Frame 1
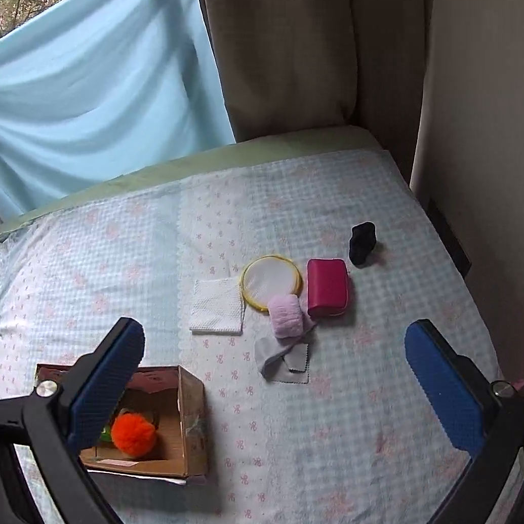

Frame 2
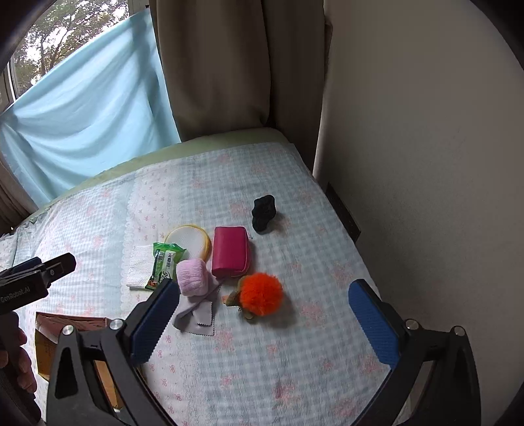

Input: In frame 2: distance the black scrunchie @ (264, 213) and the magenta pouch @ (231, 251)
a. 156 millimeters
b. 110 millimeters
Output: b
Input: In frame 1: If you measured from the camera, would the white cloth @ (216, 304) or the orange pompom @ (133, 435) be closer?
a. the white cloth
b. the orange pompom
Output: b
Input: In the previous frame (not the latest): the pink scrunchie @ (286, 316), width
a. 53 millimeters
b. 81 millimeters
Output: a
